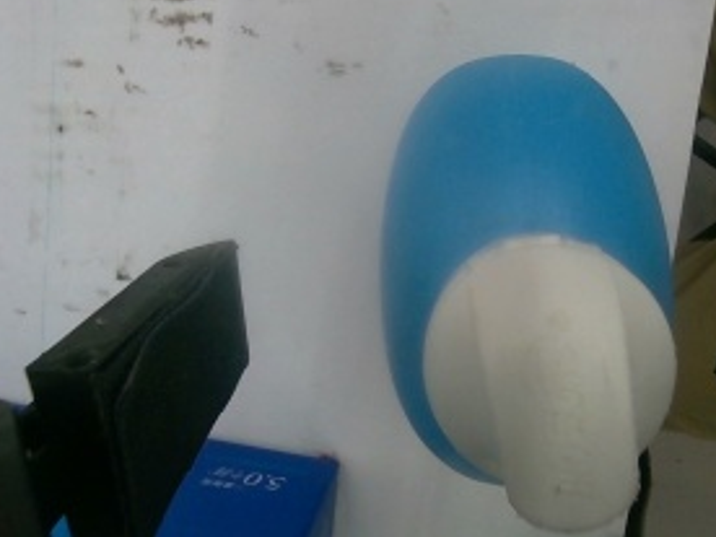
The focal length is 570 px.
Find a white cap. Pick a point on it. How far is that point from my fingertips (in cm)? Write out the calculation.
Where the fingertips would meet: pixel (474, 266), depth ≈ 11.4 cm
White cap: pixel (548, 343), depth ≈ 6.7 cm
Forward = object depth - fingertip depth = 6.7 - 11.4 = -4.7 cm
Right of the fingertips ≈ 0.5 cm
Down from the fingertips ≈ 0.6 cm
Distance = √(forward² + right² + down²) = √((-4.7)² + 0.5² + 0.6²) = 4.8 cm
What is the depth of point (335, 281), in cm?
26.7
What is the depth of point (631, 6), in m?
0.247
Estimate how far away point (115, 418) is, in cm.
6.2
